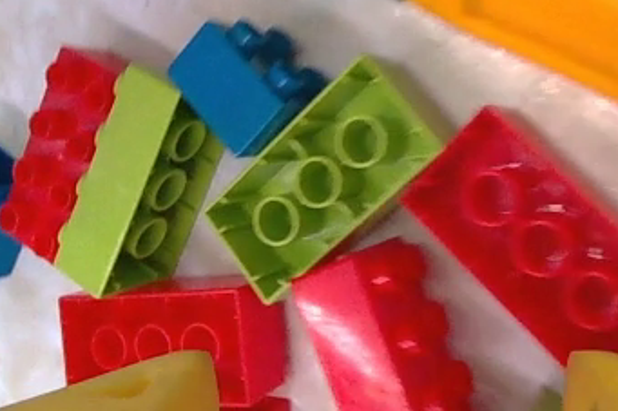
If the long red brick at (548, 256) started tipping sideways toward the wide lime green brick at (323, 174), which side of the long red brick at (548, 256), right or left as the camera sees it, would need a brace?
Left.
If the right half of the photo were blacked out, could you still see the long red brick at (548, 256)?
No.
